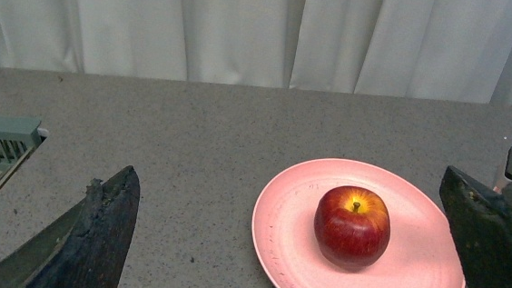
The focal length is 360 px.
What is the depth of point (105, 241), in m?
0.080
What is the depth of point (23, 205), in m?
0.440
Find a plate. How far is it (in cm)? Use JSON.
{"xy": [290, 253], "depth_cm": 39.6}
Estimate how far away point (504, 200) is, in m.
0.082
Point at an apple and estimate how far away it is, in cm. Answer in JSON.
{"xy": [352, 227], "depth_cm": 34.9}
